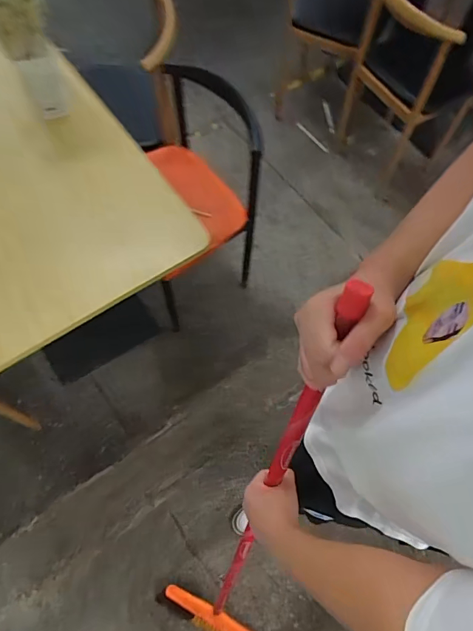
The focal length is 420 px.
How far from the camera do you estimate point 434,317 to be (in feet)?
1.028

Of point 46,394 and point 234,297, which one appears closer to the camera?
point 46,394

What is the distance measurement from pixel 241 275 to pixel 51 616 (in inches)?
48.91

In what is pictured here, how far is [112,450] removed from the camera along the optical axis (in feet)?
4.351

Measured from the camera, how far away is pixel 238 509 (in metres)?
1.250

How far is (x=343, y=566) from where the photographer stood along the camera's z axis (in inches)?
15.06

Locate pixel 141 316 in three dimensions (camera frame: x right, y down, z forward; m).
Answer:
(-0.329, 0.011, 1.486)

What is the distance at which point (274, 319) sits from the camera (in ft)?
5.175

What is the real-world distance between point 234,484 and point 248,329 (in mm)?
563

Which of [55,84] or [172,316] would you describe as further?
[172,316]

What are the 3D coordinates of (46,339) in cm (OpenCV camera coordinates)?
(-34.5, 4.8, 78.4)

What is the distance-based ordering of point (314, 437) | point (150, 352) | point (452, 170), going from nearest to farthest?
point (452, 170) → point (314, 437) → point (150, 352)

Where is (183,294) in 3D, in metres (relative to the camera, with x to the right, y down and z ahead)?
(-0.188, -0.068, 1.534)

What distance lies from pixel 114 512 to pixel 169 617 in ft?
1.124

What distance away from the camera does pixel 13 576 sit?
3.743 feet

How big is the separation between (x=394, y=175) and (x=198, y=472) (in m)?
1.422

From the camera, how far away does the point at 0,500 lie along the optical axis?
1302mm

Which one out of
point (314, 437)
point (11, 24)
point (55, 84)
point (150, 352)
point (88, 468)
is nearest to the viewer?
point (314, 437)

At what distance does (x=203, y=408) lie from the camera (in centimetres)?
139.6

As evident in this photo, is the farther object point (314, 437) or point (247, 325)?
point (247, 325)

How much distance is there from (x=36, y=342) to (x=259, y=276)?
3.221 feet

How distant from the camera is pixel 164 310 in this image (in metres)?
1.511

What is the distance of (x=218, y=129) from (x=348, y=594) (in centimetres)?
200.1
